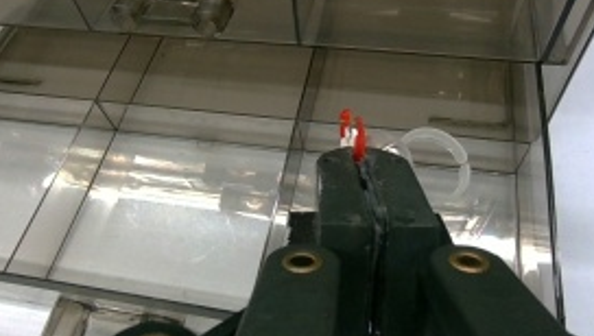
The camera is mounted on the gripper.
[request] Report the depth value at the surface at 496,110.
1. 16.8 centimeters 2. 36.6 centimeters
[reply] 1
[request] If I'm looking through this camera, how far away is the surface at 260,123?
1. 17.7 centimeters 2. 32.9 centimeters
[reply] 1
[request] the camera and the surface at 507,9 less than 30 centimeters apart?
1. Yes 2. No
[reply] 1
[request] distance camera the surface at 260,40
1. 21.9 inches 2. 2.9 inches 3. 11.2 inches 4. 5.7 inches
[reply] 4
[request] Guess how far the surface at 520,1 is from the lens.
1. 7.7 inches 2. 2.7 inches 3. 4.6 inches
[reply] 3
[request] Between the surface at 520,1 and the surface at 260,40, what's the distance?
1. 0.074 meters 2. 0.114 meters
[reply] 1
